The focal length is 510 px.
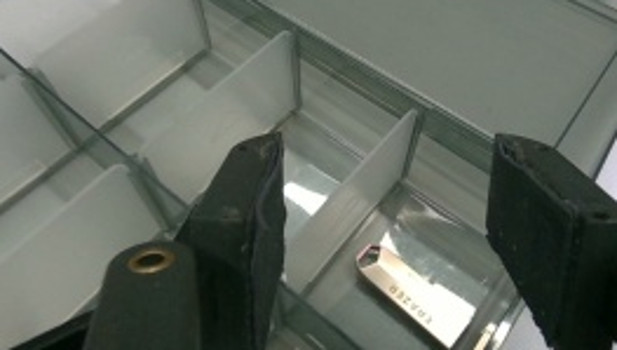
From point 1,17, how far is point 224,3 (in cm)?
7.7

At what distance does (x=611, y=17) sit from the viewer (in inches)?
8.32

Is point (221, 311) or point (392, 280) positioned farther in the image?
point (392, 280)

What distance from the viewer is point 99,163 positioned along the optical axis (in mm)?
180

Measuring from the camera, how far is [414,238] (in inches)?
6.54

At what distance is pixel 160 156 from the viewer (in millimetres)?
145

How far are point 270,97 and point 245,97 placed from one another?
0.014m

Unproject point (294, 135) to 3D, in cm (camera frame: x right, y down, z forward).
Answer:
(-0.5, -1.5, 18.8)

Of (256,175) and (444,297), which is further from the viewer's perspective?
(444,297)

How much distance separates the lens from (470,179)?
0.170 m

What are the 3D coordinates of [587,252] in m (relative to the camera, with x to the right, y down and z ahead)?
(0.034, 0.010, 0.061)

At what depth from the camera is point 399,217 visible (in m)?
0.170

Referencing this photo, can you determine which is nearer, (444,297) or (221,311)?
(221,311)

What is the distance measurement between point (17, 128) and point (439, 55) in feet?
0.502

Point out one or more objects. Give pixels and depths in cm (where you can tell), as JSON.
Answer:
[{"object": "clear grey lid", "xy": [411, 15]}, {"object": "small silver usb stick", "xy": [423, 299], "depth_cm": 15.4}]

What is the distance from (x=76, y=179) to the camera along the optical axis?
0.597 feet

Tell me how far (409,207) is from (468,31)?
8.8 centimetres

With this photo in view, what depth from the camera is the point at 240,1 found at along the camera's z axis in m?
0.176
